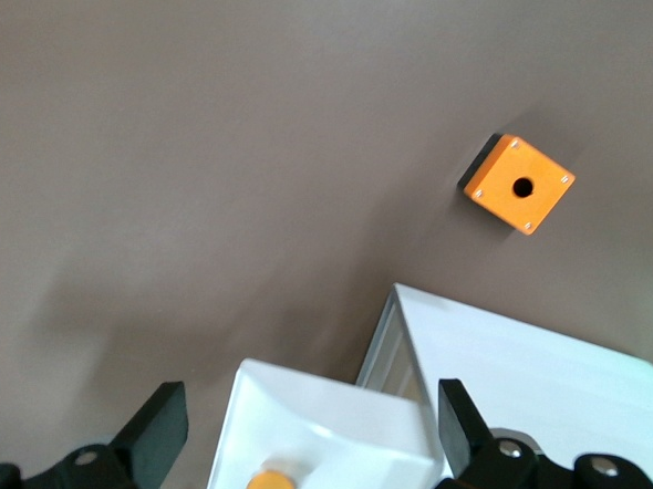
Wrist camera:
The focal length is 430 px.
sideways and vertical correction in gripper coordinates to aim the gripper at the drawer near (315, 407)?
0.5cm to the left, 8.1cm down
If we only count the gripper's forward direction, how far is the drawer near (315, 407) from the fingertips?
13.2cm
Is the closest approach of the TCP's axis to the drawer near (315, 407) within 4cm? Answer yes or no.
No
